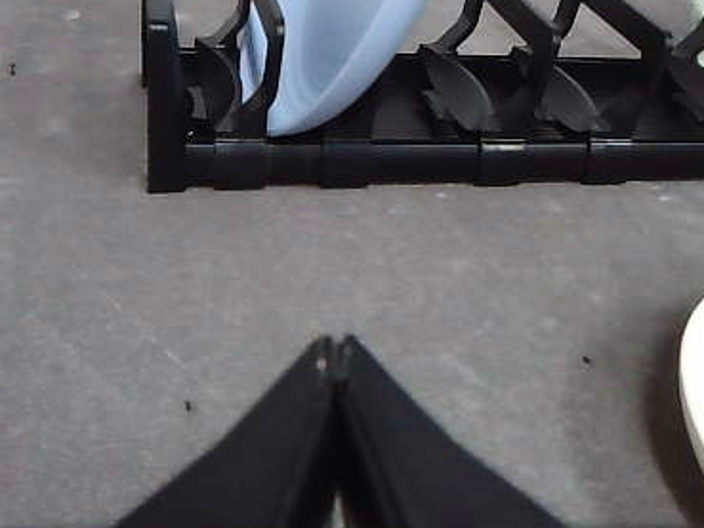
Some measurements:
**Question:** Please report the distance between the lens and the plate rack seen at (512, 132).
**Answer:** Approx. 420 millimeters

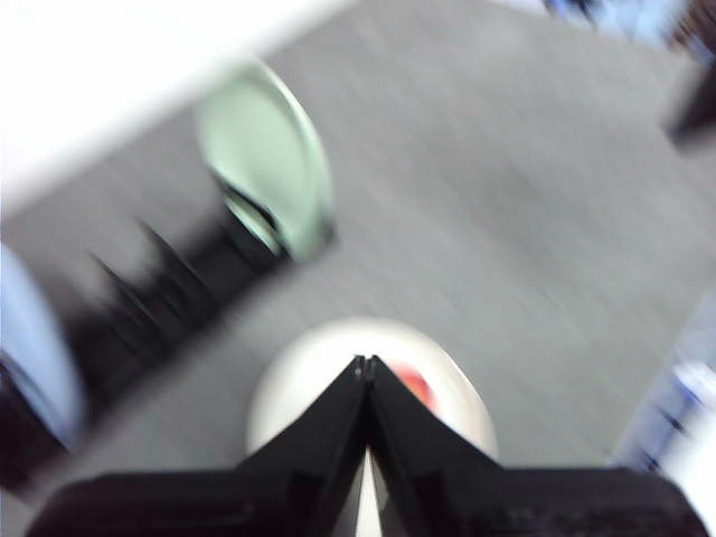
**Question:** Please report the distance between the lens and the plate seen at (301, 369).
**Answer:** Approx. 487 millimeters

